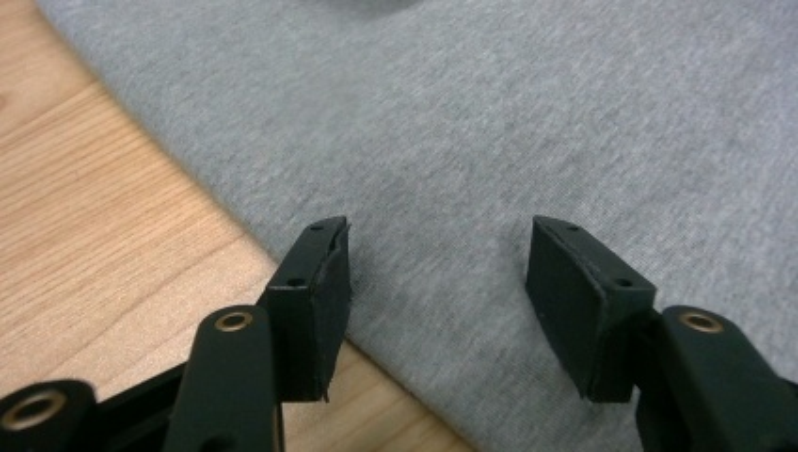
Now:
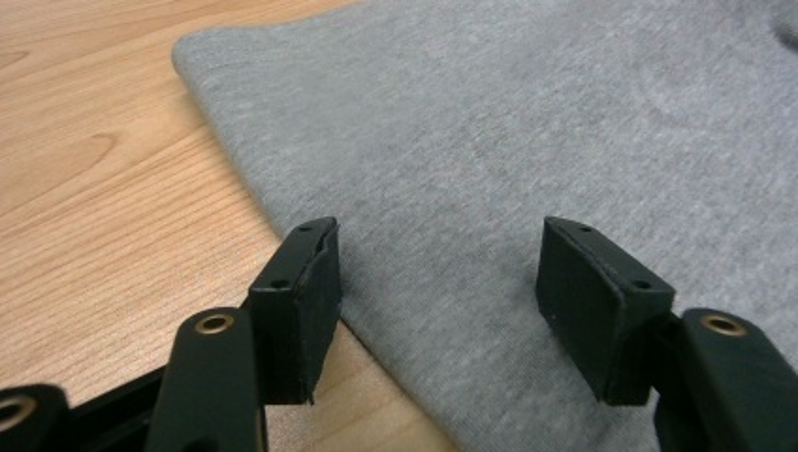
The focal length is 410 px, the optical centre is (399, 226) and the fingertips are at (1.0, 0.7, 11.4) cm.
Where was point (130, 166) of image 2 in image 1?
[20, 126]
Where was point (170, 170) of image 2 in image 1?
[61, 127]
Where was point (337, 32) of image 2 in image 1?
out of view
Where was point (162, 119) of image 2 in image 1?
[53, 79]
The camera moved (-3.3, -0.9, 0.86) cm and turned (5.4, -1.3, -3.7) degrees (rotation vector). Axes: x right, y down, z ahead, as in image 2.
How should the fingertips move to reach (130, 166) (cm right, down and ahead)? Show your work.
In image 1: (20, 126)
Lens distortion: small
Corrected for the turn = (20, 126) rotated by (-5.4, 1.3, 3.7) degrees = (50, 145)
Parallax in x = 50 - 130 = -80 px
Pixels from centre = 50 - 399 = -349 px
Depth = (focal length · move right - pixels from centre · move ahead) / parallax = (410 · (-3.3) - (-349) · 0.86) / (-80) = (-1353 - (-300.14)) / (-80) = -1052.86 / (-80) = 13.2 cm
Right of the camera = (x - centre x) · depth / focal length = (130 - 399) · 13.2 / 410 = -8.7 cm
Down from the camera = (y - centre y) · depth / focal length = (166 - 226) · 13.2 / 410 = -1.9 cm
From the fingertips = (right, down, depth) - fingertips = (-8.7, -1.9, 13.2) - (1.0, 0.7, 11.4) = (-9.7, -2.6, 1.8) cm
Would the fingertips close on that exact spot? no
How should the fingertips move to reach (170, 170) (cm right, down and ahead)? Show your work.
In image 1: (61, 127)
Lens distortion: small
Corrected for the turn = (61, 127) rotated by (-5.4, 1.3, 3.7) degrees = (88, 148)
Parallax in x = 88 - 170 = -82 px
Pixels from centre = 88 - 399 = -311 px
Depth = (focal length · move right - pixels from centre · move ahead) / parallax = (410 · (-3.3) - (-311) · 0.86) / (-82) = (-1353 - (-267.46)) / (-82) = -1085.54 / (-82) = 13.2 cm
Right of the camera = (x - centre x) · depth / focal length = (170 - 399) · 13.2 / 410 = -7.4 cm
Down from the camera = (y - centre y) · depth / focal length = (170 - 226) · 13.2 / 410 = -1.8 cm
From the fingertips = (right, down, depth) - fingertips = (-7.4, -1.8, 13.2) - (1.0, 0.7, 11.4) = (-8.4, -2.5, 1.8) cm
Would the fingertips close on that exact spot? no
